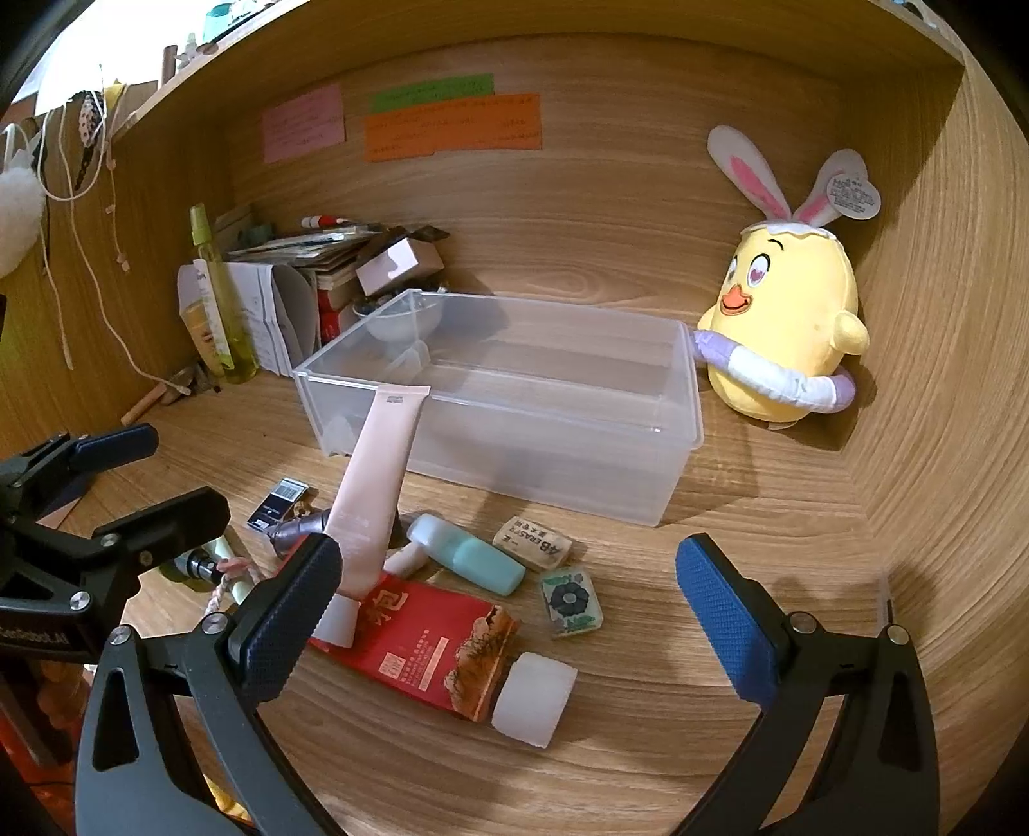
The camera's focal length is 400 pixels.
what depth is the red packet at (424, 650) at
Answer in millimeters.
Close to 151 mm.
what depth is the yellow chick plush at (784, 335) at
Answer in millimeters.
Close to 233 mm.
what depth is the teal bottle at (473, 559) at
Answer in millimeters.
Close to 206 mm.
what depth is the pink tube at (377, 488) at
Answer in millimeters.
Close to 188 mm.
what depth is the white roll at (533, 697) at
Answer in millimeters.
Close to 125 mm.
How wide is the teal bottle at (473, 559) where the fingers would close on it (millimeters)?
roughly 24 mm
